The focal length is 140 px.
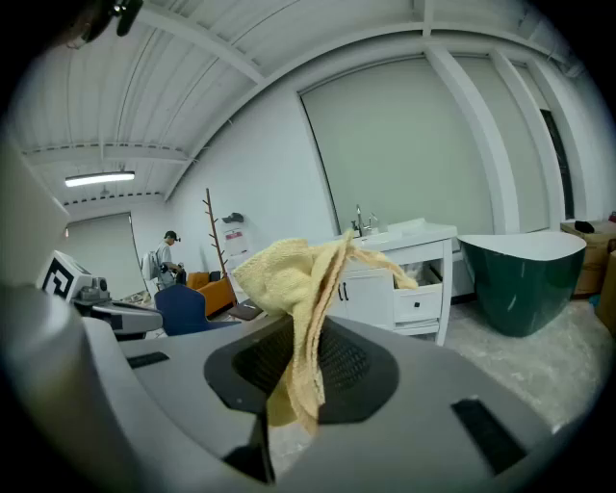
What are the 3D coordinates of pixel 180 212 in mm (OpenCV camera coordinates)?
(-2920, -727, 2665)

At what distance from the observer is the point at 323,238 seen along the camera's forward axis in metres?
1.39

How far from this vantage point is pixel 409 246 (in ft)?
2.21

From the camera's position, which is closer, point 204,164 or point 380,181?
point 380,181

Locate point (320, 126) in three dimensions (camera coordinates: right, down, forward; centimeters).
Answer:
(13.1, -126.5, 131.3)

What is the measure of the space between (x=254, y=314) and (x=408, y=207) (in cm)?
159.6

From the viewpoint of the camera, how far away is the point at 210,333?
0.06 m

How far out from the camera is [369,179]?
1236 mm

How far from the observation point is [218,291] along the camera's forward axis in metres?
1.96

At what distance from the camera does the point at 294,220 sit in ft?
4.89

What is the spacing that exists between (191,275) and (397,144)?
3.95m

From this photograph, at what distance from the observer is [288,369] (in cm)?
9.1

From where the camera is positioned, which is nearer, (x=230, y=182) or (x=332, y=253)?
(x=332, y=253)

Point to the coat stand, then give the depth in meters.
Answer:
(216, 241), 1.518 meters

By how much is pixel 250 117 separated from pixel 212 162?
95.5 centimetres

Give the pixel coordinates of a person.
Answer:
(166, 258)

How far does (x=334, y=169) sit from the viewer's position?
4.446 ft

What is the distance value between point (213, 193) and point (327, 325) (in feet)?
8.46

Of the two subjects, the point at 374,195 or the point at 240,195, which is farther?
the point at 240,195
